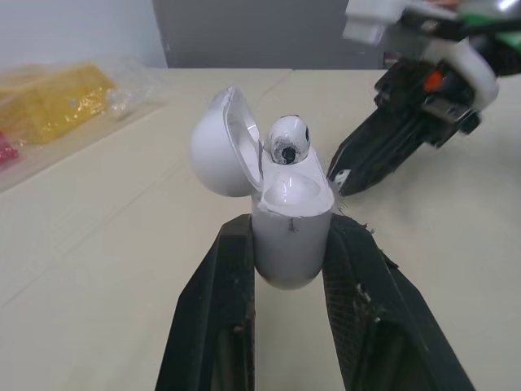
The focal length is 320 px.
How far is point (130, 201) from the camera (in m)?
0.297
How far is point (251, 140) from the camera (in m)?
0.086
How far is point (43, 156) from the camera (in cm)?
40.5
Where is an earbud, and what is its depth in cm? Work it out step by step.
Location: (286, 144)
Edges: (266, 140), (308, 140)
Size in the image = 308 − 266 = 42 px
Real size ≈ 1.1 cm
Depth = focal length × real size ÷ size in the image = 320 × 1.1 ÷ 42 = 8.4 cm
